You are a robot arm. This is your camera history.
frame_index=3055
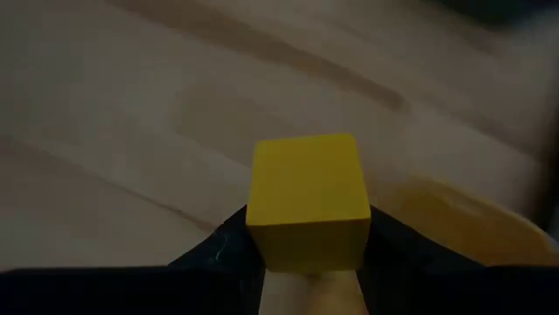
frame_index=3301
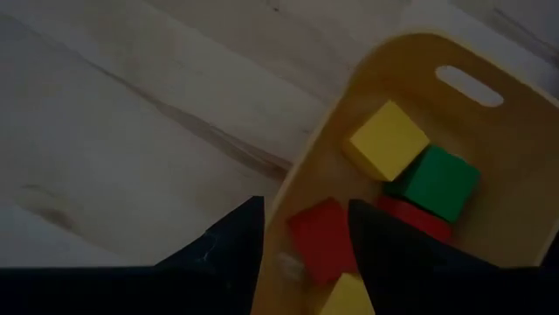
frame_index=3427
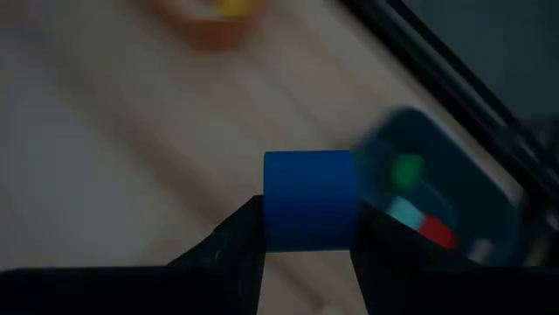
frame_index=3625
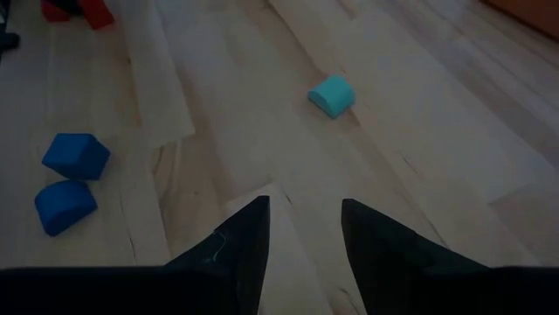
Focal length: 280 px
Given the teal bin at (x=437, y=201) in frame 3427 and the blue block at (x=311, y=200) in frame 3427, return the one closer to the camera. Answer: Between the blue block at (x=311, y=200) in frame 3427 and the teal bin at (x=437, y=201) in frame 3427, the nearer to the camera turns out to be the blue block.
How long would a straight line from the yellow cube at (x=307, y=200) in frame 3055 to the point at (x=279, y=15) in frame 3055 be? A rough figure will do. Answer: The Euclidean distance from the yellow cube at (x=307, y=200) in frame 3055 to the point at (x=279, y=15) in frame 3055 measures 17 centimeters.
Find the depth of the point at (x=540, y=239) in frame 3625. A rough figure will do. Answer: Seen from the camera, the point at (x=540, y=239) in frame 3625 lies at a depth of 20 centimeters.
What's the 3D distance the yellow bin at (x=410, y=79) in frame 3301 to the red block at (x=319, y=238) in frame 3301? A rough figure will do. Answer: Taking depth into account, the yellow bin at (x=410, y=79) in frame 3301 and the red block at (x=319, y=238) in frame 3301 are 9 centimeters apart.
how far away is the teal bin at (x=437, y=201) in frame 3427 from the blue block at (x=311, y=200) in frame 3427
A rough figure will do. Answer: The segment joining the blue block at (x=311, y=200) in frame 3427 and the teal bin at (x=437, y=201) in frame 3427 has a length of 26 centimeters.
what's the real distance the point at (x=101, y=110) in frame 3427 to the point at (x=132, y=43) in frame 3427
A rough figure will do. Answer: The point at (x=101, y=110) in frame 3427 and the point at (x=132, y=43) in frame 3427 are 7 centimeters apart.
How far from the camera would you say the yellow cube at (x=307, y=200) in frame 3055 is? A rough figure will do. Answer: As far as I can tell, the yellow cube at (x=307, y=200) in frame 3055 is 8 centimeters from the camera.
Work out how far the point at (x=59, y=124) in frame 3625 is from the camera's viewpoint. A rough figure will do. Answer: The point at (x=59, y=124) in frame 3625 appears at a camera distance of 29 centimeters.
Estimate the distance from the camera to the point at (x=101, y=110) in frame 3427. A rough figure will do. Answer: The distance between the camera and the point at (x=101, y=110) in frame 3427 comes out to 25 centimeters.
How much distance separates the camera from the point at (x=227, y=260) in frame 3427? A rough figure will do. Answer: Seen from the camera, the point at (x=227, y=260) in frame 3427 lies at a depth of 6 centimeters.
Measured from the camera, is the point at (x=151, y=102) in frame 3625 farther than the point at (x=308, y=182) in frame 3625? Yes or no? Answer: Yes
